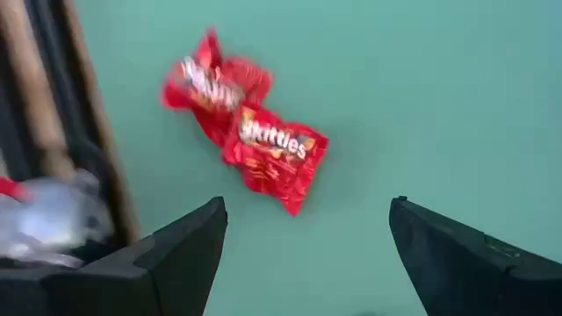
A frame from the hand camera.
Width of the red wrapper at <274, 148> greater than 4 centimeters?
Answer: yes
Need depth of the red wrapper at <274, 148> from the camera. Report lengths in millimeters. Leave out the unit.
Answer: 224
